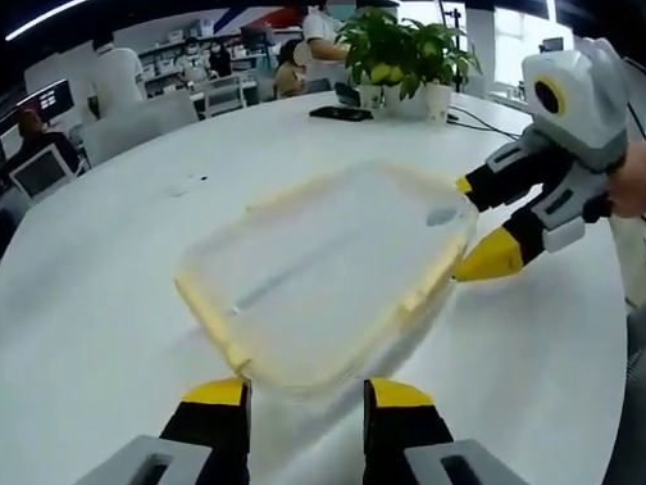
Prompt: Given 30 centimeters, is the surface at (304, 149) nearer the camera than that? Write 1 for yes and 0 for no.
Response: 0

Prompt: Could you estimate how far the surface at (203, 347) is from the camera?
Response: Roughly 16.5 centimeters.

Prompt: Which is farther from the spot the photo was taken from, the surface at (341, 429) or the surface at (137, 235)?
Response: The farther one is the surface at (137, 235).

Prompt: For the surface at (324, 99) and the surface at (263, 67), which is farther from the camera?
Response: The surface at (263, 67) is more distant.

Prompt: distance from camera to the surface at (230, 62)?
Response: Depth: 362.8 centimeters.

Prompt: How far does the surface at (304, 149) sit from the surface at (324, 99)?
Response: Around 64.6 centimeters, point to point.

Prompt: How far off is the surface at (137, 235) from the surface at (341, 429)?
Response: They're about 31.1 centimeters apart.

